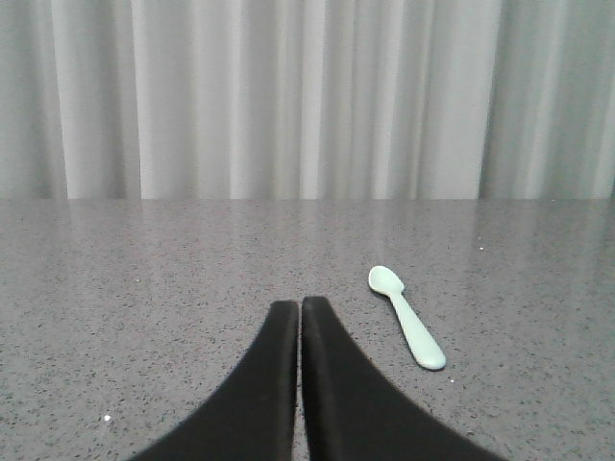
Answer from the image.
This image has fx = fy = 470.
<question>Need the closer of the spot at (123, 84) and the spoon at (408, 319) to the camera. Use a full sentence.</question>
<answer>Between the spot at (123, 84) and the spoon at (408, 319), the lens is nearest to the spoon at (408, 319).</answer>
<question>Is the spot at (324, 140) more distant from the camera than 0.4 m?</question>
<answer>yes</answer>
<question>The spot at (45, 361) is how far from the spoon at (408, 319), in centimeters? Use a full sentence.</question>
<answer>Taking depth into account, the spoon at (408, 319) and the spot at (45, 361) are 27.9 cm apart.</answer>
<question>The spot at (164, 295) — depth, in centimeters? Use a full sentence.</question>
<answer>In this image, the depth of the spot at (164, 295) is roughly 45.0 cm.</answer>
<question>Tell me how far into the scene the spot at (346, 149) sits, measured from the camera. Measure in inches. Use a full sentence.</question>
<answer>From the viewpoint of this photo, the spot at (346, 149) is 32.4 in away.</answer>
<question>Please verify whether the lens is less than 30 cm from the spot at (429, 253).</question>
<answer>no</answer>
